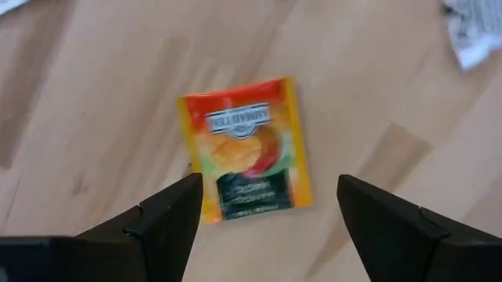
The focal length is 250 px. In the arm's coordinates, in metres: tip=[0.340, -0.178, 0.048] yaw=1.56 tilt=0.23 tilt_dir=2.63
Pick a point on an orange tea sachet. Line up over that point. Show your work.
Orange tea sachet: pixel (245, 149)
Going straight down, the gripper lands at: (263, 166)
Error right in the picture ~ -0.010 m
Error up in the picture ~ 0.010 m
Picture right, in the arm's axes = (cos(yaw), sin(yaw)) = (cos(1.56), sin(1.56)) = (0.011, 1.000)
Picture up, in the arm's axes = (-sin(yaw), cos(yaw)) = (-1.000, 0.011)
Move = error right * picture right + error up * picture up = -0.010 * (0.011, 1.000) + 0.010 * (-1.000, 0.011) = (-0.010, -0.010) m
Target = tip + move = (0.340, -0.178) + (-0.010, -0.010) = (0.330, -0.188) m
Length of the move = sqrt((-0.010)**2 + (-0.010)**2) = 0.014 m
Lined up before moving (within 0.02 m)? 0.014 < 0.02, so yes
